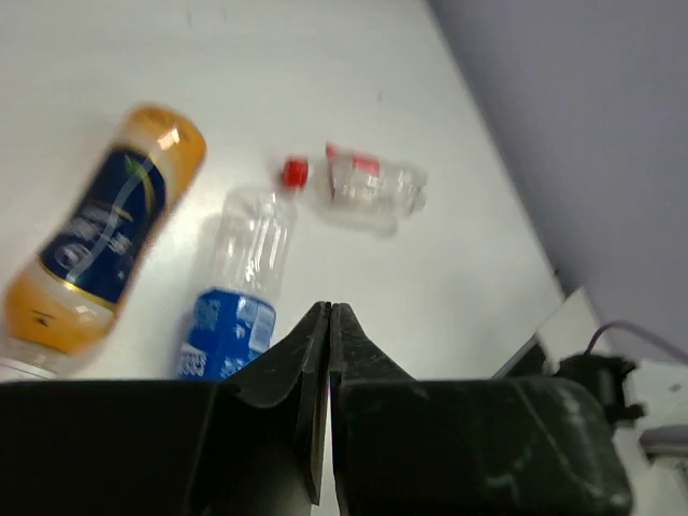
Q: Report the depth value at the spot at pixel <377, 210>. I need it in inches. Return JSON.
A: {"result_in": 18.6}
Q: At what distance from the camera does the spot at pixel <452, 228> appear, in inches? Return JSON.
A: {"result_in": 22.8}
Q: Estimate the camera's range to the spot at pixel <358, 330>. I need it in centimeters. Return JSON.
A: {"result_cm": 11.4}
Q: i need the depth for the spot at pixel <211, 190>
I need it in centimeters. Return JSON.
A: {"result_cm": 38.8}
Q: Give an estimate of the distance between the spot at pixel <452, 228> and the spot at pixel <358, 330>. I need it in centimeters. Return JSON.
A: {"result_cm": 49.2}
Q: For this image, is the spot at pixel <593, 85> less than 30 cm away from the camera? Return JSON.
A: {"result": false}
